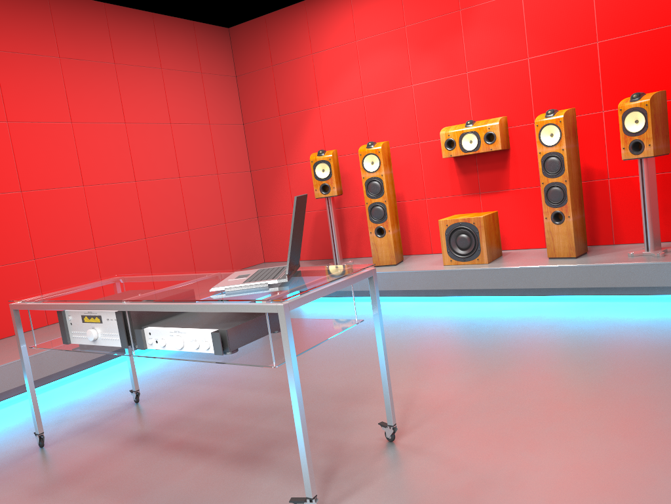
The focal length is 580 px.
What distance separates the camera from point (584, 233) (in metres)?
4.18

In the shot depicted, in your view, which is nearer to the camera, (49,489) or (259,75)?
(49,489)

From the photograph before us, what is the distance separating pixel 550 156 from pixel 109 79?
3575 mm

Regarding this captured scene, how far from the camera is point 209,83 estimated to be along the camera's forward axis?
229 inches

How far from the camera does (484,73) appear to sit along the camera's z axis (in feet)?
15.5

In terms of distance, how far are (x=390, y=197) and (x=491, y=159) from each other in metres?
0.88

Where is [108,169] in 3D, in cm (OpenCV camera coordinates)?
(-188, -68, 482)

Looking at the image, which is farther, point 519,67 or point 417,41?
point 417,41

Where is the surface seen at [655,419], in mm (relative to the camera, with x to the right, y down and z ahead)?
(1160, 607, 2105)

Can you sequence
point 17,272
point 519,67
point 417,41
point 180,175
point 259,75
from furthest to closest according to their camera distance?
point 259,75 > point 180,175 > point 417,41 > point 519,67 > point 17,272

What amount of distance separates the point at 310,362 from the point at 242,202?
3119 millimetres

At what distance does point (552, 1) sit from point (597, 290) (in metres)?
2.18

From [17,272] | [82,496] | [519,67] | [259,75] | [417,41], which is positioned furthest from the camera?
[259,75]

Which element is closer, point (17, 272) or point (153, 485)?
point (153, 485)

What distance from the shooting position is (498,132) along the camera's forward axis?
178 inches

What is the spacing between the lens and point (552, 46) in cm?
441

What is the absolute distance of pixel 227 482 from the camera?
208cm

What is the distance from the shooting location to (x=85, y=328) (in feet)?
7.66

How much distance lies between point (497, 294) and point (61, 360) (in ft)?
9.95

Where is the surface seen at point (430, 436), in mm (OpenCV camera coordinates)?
(361, 704, 2217)

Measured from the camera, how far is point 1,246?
4.08 metres

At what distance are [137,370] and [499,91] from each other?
3436 mm

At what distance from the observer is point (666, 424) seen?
2.06 meters
